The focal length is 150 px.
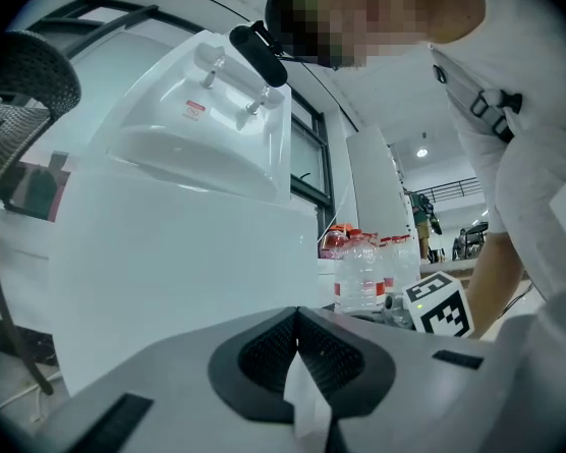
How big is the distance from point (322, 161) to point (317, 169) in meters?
0.16

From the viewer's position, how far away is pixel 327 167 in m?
1.70

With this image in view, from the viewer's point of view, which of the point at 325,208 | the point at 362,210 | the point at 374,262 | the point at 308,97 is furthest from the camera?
the point at 308,97

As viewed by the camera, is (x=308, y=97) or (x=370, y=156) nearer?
(x=370, y=156)

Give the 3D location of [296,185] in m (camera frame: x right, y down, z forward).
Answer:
(0.118, -0.358, 1.308)

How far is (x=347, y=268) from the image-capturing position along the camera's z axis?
0.65 meters

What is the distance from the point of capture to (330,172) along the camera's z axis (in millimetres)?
1683

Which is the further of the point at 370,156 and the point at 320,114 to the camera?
the point at 320,114

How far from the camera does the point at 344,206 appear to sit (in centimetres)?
146.1

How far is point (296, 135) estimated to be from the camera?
5.169 feet

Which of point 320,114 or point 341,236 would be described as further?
point 320,114

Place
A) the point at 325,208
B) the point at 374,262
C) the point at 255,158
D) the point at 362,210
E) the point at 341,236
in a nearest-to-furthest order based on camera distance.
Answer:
the point at 255,158, the point at 374,262, the point at 341,236, the point at 362,210, the point at 325,208

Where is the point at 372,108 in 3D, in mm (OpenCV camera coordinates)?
(1530, -2114, 2057)

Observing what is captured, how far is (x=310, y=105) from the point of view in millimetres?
1964

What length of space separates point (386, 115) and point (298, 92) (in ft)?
5.63

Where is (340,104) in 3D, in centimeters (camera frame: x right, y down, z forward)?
(86.1, -191.6, 191.9)

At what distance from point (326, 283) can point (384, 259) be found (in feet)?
1.27

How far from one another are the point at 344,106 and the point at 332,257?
244.2 centimetres

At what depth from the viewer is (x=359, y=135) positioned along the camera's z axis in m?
1.51

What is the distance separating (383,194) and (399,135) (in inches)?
99.52

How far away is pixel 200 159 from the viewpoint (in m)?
0.14

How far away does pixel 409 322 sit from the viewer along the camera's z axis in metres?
0.11

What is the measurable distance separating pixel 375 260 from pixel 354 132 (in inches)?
93.54
